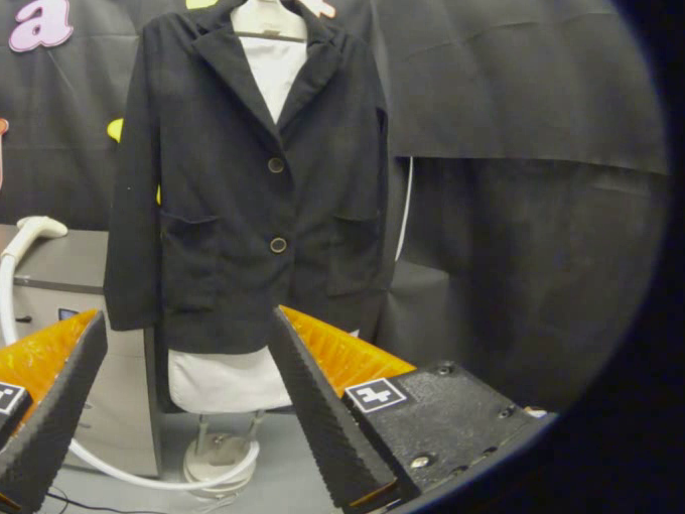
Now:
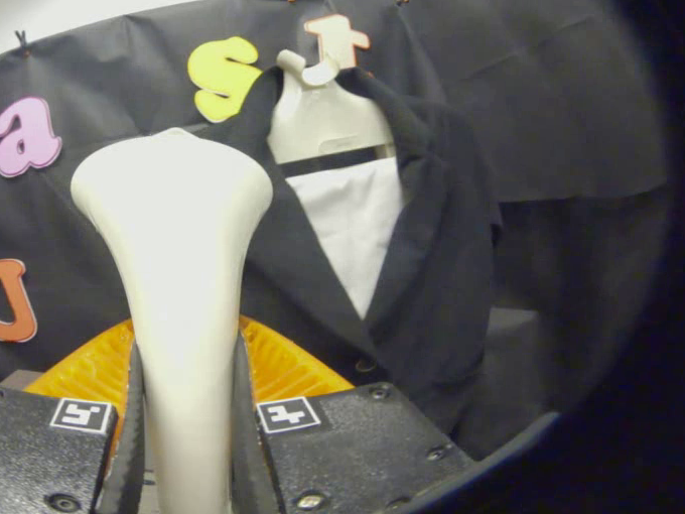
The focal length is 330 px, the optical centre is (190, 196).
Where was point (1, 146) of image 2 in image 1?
[19, 28]
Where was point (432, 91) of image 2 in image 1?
[379, 62]
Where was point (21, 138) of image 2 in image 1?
[39, 24]
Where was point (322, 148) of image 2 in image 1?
[263, 30]
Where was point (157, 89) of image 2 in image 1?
[158, 8]
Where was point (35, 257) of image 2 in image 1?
[21, 119]
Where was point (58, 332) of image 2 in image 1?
[19, 193]
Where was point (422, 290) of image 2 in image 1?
[312, 111]
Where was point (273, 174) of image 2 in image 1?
[229, 32]
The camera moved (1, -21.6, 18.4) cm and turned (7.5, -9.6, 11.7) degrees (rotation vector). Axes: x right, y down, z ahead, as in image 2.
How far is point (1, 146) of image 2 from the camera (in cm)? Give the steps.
In image 1: (19, 28)
Lens distortion: too large to triangulate
Estimated depth ≈ 72.4 cm
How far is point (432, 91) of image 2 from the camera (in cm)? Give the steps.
In image 1: (379, 62)
Lens distortion: too large to triangulate
Estimated depth ≈ 70.8 cm
